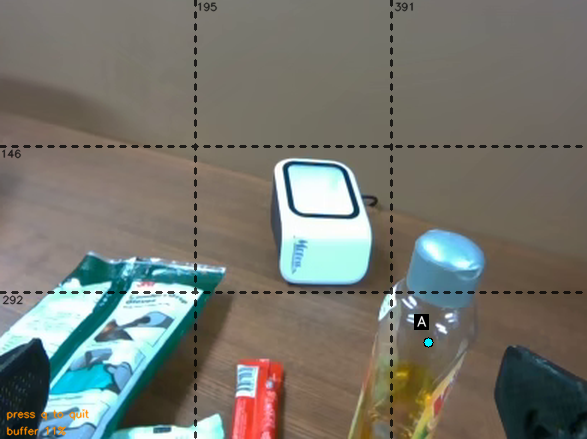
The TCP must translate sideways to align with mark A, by 7 cm right.
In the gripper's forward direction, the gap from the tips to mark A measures 9 cm.
